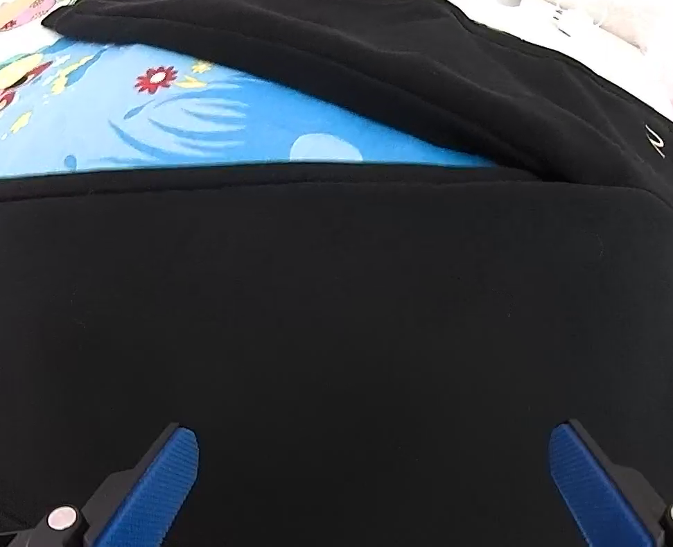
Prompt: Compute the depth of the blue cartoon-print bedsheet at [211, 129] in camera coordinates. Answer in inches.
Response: 9.4

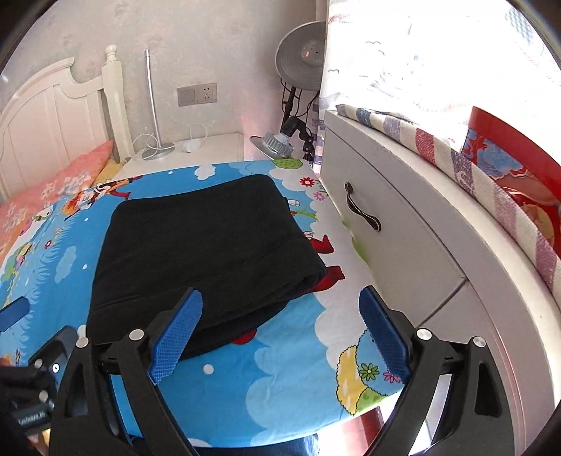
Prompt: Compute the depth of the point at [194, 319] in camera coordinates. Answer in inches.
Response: 3.9

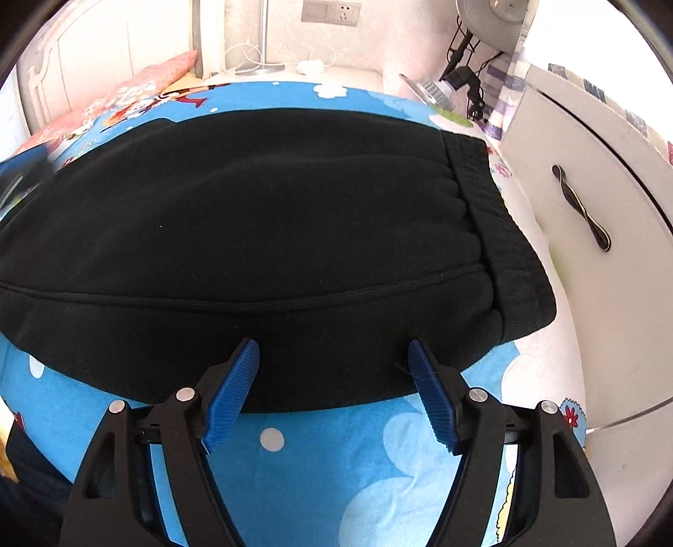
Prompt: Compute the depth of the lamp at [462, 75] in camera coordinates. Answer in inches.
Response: 15.1

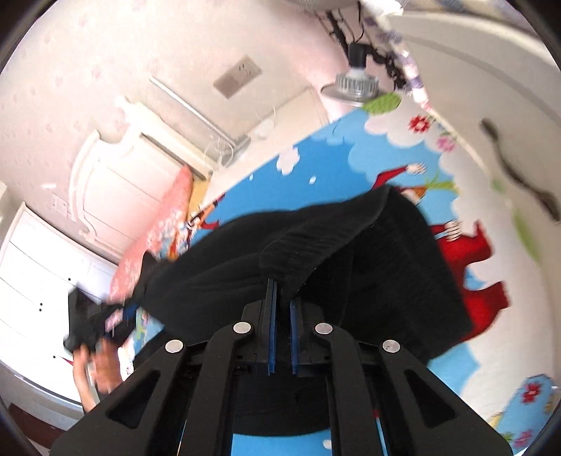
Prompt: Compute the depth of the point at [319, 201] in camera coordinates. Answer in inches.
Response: 12.3

